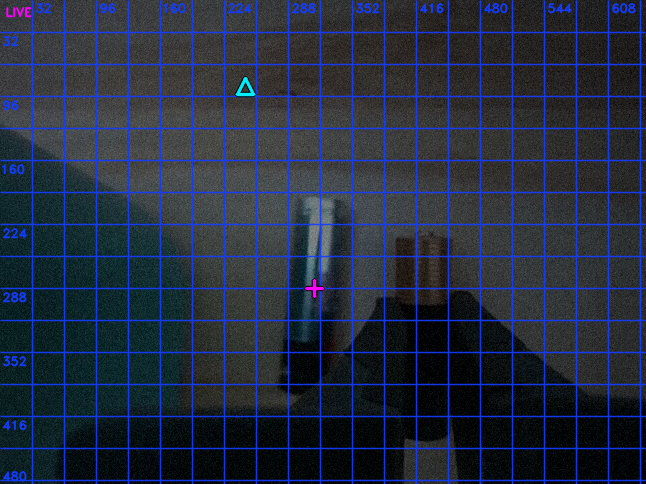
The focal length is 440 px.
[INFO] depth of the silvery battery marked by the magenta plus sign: 11 cm
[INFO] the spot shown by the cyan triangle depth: 13 cm
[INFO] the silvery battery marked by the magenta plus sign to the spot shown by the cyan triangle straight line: 6 cm
